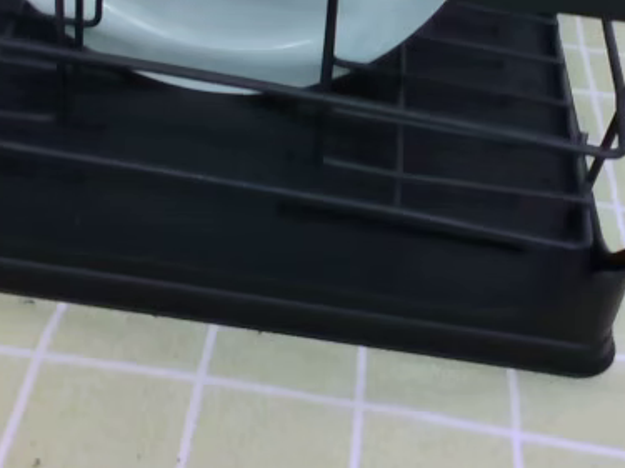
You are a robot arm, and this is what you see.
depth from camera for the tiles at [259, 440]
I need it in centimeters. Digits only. 28.8
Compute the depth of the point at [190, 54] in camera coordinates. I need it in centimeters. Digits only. 37.4
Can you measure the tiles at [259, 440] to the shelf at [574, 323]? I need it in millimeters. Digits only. 105
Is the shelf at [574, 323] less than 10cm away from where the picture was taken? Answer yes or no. No.
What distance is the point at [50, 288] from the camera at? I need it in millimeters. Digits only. 315
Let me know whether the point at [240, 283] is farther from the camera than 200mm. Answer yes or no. Yes.
